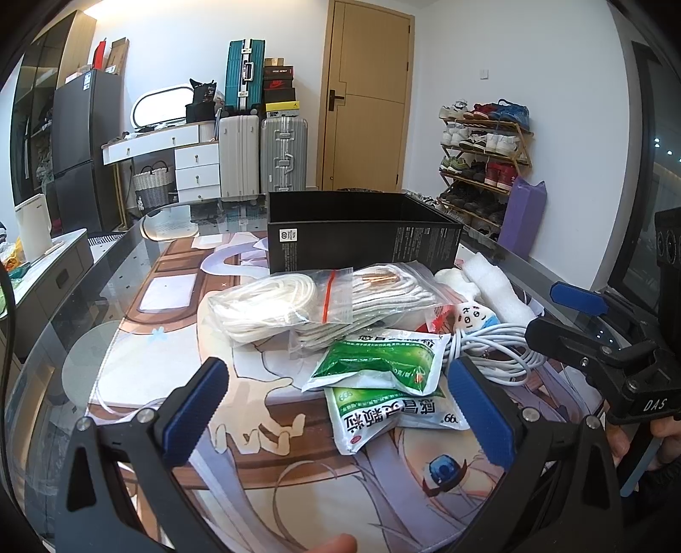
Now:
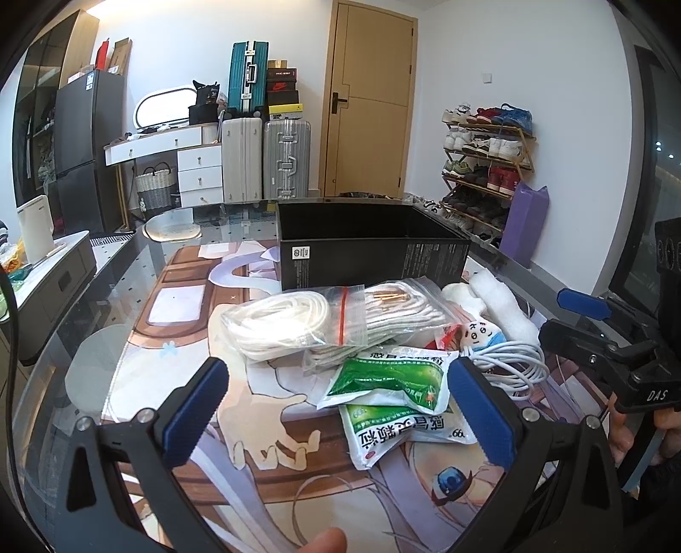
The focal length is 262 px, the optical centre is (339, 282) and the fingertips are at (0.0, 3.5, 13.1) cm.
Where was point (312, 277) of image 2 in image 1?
[300, 261]
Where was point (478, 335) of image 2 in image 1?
[471, 319]
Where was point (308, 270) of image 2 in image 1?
[296, 254]
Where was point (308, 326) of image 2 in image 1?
[292, 305]
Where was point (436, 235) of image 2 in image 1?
[427, 219]
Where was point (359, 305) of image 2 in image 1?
[346, 287]
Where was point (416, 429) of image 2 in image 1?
[405, 414]
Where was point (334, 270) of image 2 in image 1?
[323, 254]
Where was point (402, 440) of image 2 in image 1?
[390, 424]
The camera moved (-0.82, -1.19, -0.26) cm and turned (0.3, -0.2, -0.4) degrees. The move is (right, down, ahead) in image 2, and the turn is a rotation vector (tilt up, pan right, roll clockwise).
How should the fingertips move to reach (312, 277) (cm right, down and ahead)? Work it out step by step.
In image 1: (300, 261)
Lens distortion: small
Corrected for the turn = (300, 261) rotated by (-0.3, 0.2, 0.4) degrees = (301, 262)
Shift in y = 262 - 277 = -15 px
Pixels from centre = 262 - 282 = -20 px
Depth = (focal length * move down - pixels from centre * move ahead) / shift = (262 * (-1.19) - (-20) * (-0.26)) / (-15) = (-311.78 - 5.2) / (-15) = -316.98 / (-15) = 21.1 cm
Right of the camera = (x - centre x) * depth / focal length = (312 - 339) * 21.1 / 262 = -2.2 cm
Down from the camera = (y - centre y) * depth / focal length = (277 - 282) * 21.1 / 262 = -0.4 cm
From the fingertips = (right, down, depth) - fingertips = (-2.2, -0.4, 21.1) - (0.0, 3.5, 13.1) = (-2.2, -3.9, 8.0) cm
Between the fingers? no
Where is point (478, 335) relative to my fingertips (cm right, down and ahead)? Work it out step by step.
In image 1: (471, 319)
Lens distortion: too large to triangulate
Depth: about 18.6 cm
Right of the camera: about 11.1 cm
Down from the camera: about 4.3 cm
From the fingertips = (right, down, depth) - fingertips = (11.1, 4.3, 18.6) - (0.0, 3.5, 13.1) = (11.1, 0.8, 5.5) cm
Between the fingers? no
